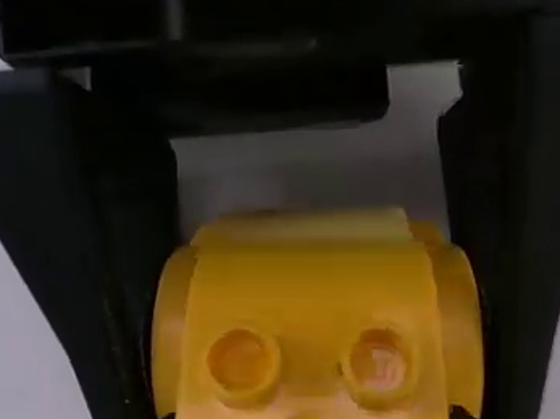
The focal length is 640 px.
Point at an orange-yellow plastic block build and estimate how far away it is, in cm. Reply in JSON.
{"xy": [305, 344], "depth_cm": 7.9}
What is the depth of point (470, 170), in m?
0.11
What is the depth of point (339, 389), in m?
0.08
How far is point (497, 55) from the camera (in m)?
0.09
